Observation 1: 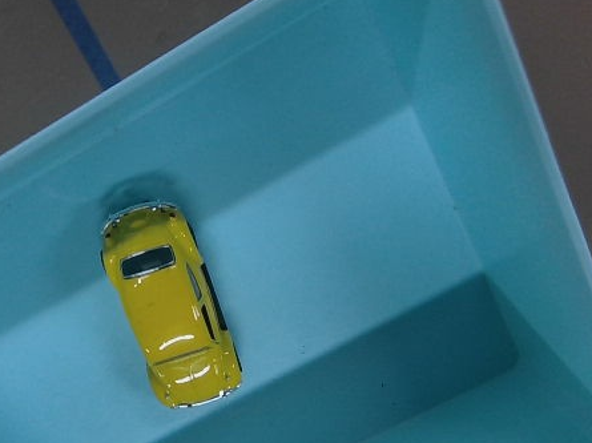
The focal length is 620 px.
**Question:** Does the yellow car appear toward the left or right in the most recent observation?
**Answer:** left

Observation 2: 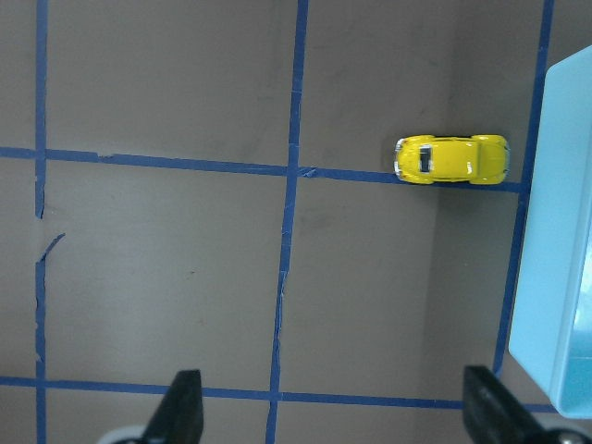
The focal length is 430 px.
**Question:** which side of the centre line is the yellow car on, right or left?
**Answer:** right

